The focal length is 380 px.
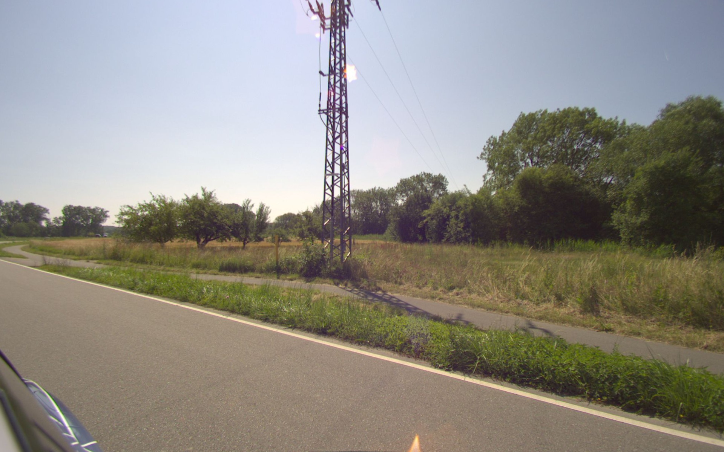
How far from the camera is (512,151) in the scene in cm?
4673

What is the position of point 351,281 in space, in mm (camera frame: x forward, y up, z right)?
(14489, -2111, -201)

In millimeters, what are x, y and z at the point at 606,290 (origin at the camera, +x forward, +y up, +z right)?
(8656, -1473, 5767)

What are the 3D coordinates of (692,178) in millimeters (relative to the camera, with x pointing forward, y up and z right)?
(26390, 3159, 23541)

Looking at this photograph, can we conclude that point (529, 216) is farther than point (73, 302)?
Yes

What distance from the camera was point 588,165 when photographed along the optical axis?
138 ft

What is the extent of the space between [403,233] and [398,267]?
32.6m

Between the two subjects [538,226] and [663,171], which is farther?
[538,226]

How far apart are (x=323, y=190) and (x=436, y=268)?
5.98m

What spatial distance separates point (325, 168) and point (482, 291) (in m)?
8.67

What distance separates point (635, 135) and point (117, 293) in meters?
41.9

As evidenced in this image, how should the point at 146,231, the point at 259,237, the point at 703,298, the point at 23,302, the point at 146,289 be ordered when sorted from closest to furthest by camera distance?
the point at 703,298 < the point at 23,302 < the point at 146,289 < the point at 146,231 < the point at 259,237

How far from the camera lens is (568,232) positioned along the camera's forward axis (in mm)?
34593

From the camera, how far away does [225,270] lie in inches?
730

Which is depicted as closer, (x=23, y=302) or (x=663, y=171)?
(x=23, y=302)

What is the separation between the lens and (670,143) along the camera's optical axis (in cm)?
2978

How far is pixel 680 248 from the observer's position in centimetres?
2661

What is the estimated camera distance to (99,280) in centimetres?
1272

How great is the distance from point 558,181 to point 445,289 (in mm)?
29159

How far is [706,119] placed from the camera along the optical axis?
3171 cm

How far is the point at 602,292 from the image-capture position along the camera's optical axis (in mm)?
8569

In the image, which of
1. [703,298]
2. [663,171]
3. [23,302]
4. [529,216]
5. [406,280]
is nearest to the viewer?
[703,298]

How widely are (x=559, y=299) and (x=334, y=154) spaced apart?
1041cm
